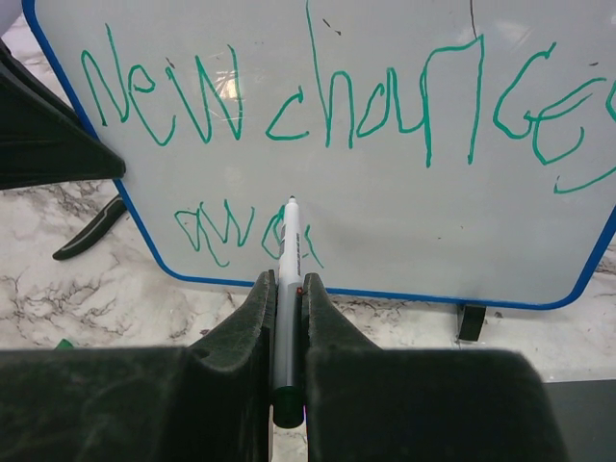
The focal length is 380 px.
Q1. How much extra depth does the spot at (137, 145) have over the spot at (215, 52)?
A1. 49 mm

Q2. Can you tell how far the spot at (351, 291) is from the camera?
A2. 265 mm

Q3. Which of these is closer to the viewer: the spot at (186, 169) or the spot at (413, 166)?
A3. The spot at (413, 166)

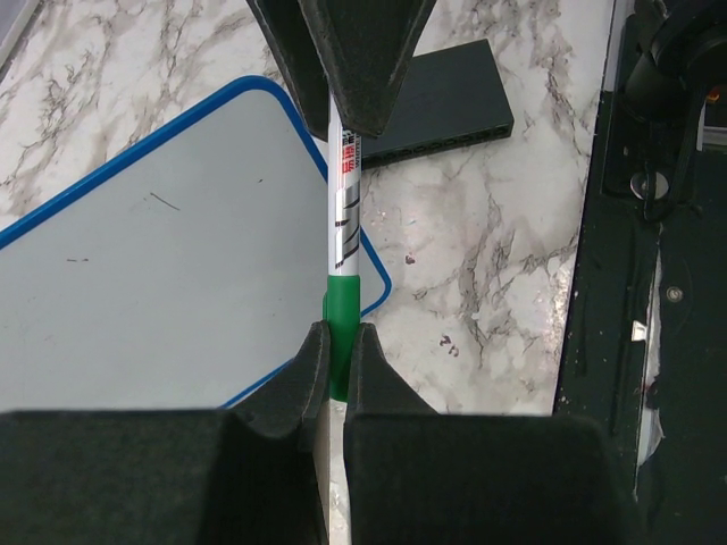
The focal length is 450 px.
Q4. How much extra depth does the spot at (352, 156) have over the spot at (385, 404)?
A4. 56 mm

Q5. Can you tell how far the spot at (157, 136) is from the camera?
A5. 220 mm

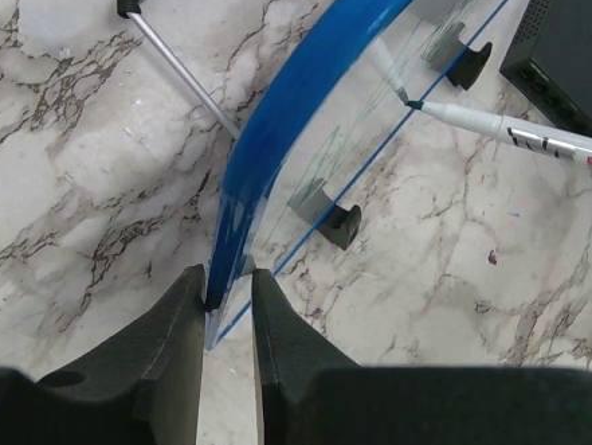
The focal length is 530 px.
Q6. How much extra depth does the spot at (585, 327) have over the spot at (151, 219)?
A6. 145 mm

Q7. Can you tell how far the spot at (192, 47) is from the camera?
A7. 263 mm

